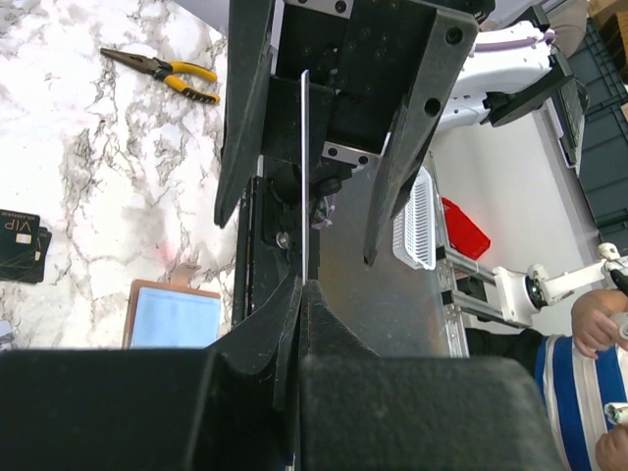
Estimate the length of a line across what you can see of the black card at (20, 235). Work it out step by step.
Actual size ~ 5.2 cm
Edges: (20, 213), (20, 267)
Size in the image = 267 - 213 = 54 px
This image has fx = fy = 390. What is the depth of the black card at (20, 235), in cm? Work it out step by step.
Distance from the camera = focal length * actual size / size in the image = 390 * 5.2 / 54 = 37.6 cm
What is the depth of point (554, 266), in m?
2.11
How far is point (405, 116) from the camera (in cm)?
18.3
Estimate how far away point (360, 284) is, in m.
0.69
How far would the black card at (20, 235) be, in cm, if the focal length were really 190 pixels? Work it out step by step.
Distance from the camera = focal length * actual size / size in the image = 190 * 5.2 / 54 = 18.3 cm
